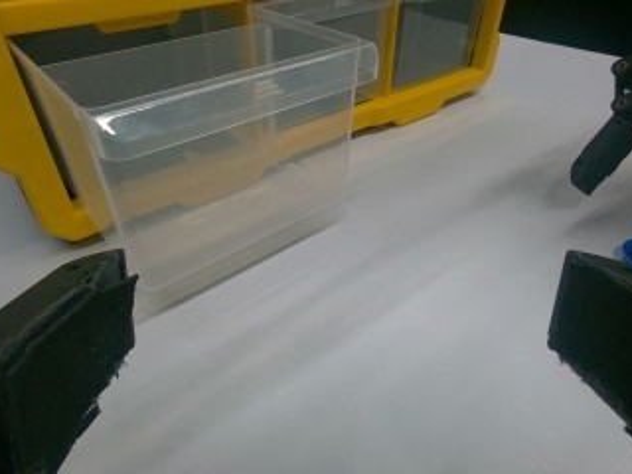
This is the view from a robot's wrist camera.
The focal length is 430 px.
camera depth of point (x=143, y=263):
17.1 centimeters
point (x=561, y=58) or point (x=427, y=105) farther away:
Point (x=561, y=58)
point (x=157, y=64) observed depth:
20.7 centimeters
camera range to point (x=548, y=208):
27.1 centimeters
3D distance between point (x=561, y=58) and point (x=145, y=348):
54.8 centimeters
